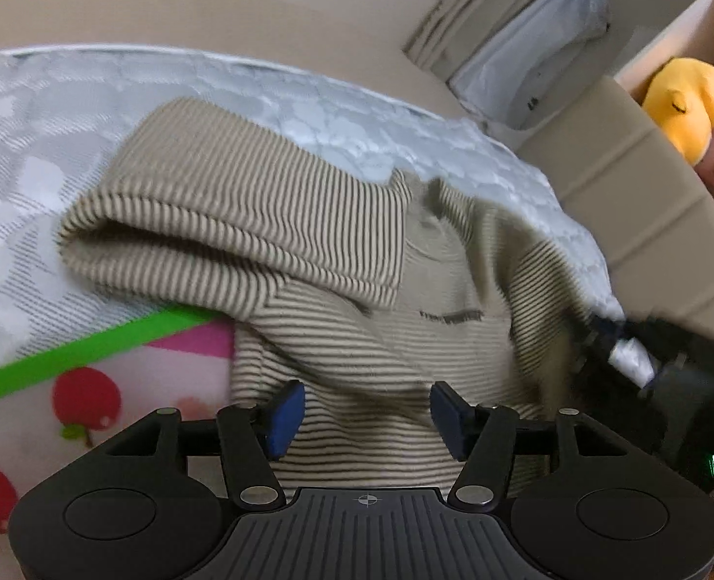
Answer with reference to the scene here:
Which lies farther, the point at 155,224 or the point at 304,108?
the point at 304,108

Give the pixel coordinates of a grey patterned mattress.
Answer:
(48, 149)

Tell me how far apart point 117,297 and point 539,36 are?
4.999ft

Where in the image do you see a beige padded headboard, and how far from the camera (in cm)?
[659, 213], 55.6 cm

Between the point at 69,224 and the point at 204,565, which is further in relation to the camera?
the point at 69,224

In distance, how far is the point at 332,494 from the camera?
5.9cm

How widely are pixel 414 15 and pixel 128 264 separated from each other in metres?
1.48

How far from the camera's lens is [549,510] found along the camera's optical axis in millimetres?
49

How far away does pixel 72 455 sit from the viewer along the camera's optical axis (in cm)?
9.1

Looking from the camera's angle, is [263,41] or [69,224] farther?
[263,41]

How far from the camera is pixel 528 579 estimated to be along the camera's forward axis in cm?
3.5

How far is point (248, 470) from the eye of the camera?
0.07m

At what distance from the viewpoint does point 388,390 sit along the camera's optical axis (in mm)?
150

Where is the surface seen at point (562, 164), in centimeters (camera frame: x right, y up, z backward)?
(46.1, 28.7, -70.5)

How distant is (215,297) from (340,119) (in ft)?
0.87

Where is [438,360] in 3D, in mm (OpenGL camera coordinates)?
(43, -38, -192)

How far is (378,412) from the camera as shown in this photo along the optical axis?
0.16 meters

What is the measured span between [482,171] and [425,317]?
1.156 ft

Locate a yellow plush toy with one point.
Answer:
[688,105]

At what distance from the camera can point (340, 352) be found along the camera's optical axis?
14.5 centimetres
